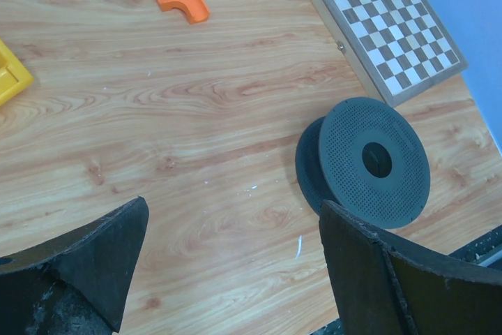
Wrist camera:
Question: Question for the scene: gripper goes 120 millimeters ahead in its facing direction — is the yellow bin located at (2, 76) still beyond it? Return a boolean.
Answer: true

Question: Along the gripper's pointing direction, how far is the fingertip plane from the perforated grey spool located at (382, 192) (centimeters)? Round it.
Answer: about 16 centimeters

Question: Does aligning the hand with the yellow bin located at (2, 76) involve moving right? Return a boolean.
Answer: false

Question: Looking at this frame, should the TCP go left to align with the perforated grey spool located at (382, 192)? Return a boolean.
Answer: false

